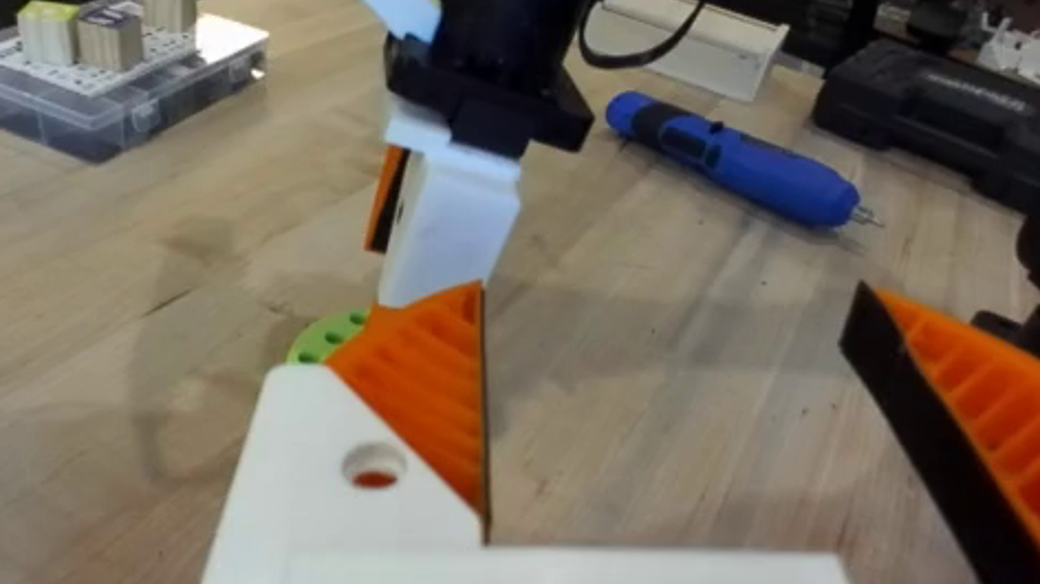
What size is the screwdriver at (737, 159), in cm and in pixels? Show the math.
Real span ≈ 22.9 cm
Opposite edges: (613, 101), (878, 226)
Span in the image = √((878 − 613)² + (226 − 101)²) = 293 px
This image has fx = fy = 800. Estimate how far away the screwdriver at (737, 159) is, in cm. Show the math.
Distance from the camera = focal length × real span / span in the image = 800 × 22.9 / 293 = 62.5 cm
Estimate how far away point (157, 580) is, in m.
0.291
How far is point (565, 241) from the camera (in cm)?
52.7
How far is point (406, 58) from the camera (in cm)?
26.1
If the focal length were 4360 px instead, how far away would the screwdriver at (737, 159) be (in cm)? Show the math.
Distance from the camera = focal length × real span / span in the image = 4360 × 22.9 / 293 = 340.8 cm
